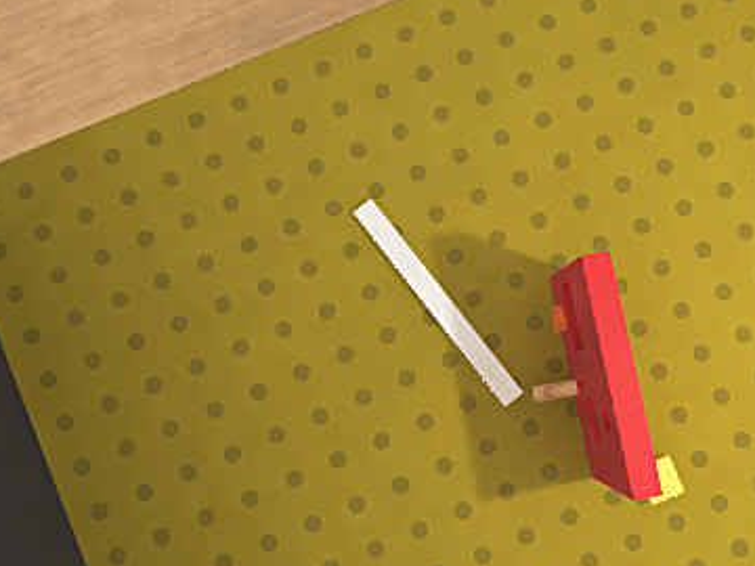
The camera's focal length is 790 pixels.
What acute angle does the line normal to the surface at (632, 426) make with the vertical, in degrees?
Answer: 0°
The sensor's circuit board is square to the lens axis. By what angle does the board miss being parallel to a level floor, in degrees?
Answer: 7°
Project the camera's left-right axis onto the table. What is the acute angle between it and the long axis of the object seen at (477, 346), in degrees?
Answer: 52°
